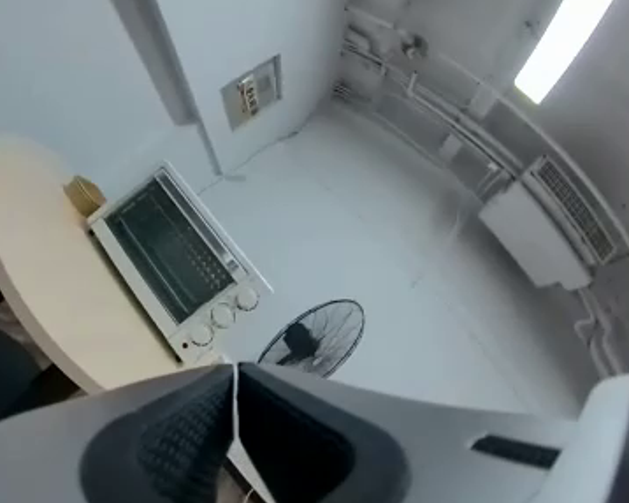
Question: Work out how far the spot at column 141, row 357 is from the camera's viewpoint. [m]
Answer: 0.36 m

Question: Is the distance from the camera to the spot at column 215, row 113 greater than the distance to the spot at column 332, row 194?
Answer: nope

Question: Give the depth of the spot at column 359, row 138 relative to the camera. [m]
Answer: 2.40 m

Question: Distance from camera: which is greater, the spot at column 338, row 357 or the spot at column 202, row 245?
Answer: the spot at column 338, row 357

Question: How far do you reckon the spot at column 173, row 190 is from the spot at column 359, row 138 in m?
Answer: 2.22 m

